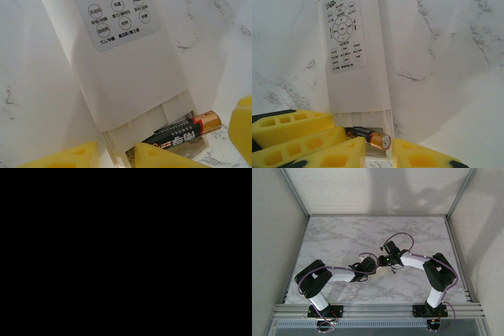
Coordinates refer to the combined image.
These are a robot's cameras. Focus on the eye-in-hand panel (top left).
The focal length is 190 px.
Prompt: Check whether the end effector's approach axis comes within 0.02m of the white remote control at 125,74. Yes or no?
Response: No.

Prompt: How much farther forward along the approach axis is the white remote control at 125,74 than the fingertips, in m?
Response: The white remote control at 125,74: 0.009m.

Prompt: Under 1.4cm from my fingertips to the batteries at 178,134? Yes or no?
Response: No.

